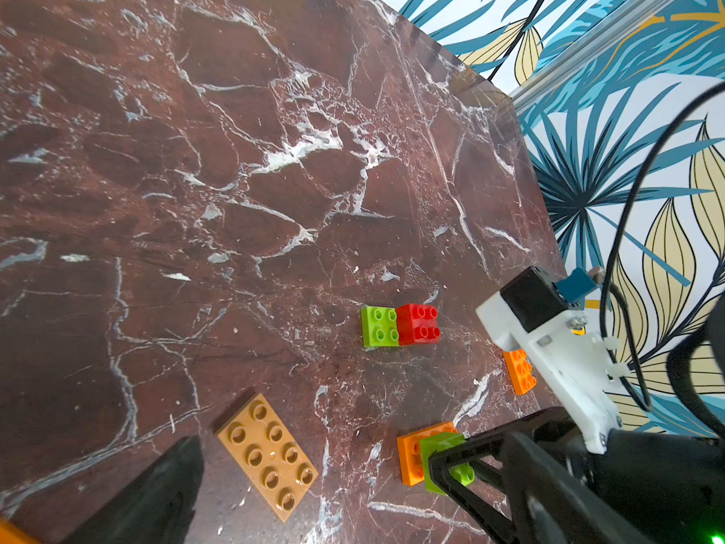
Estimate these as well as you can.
the spot at pixel (208,145) depth (from camera):
8.9 inches
point-to-point distance the spot at pixel (476,191)–the spot at pixel (169,266):
16.4 inches
lens-to-spot at pixel (163,229) distance:
7.6 inches
